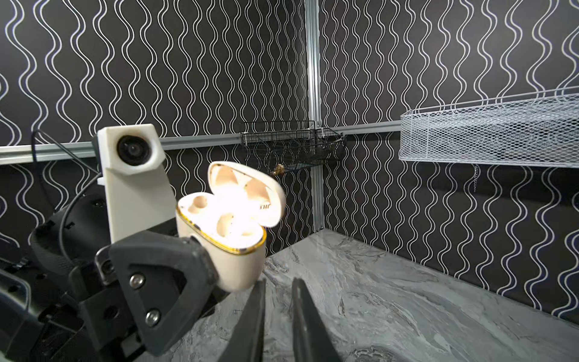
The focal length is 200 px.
### Checking: how far is the surface at (260,323) from my camera right now?
0.072 metres.

### How far from the camera would you say the white charging case at pixel (238,260) is?
0.083 metres.

### Depth reading at the surface at (295,214)?
0.860 metres.

### Camera distance of the surface at (476,130)?
0.464 metres.

### Depth to the surface at (150,337), please.
0.110 metres.

### Does the surface at (130,158) lie farther from the camera than the surface at (274,318)? Return a boolean.
False

### Please tell me the depth of the surface at (332,227) as seen from the camera.
0.898 metres.

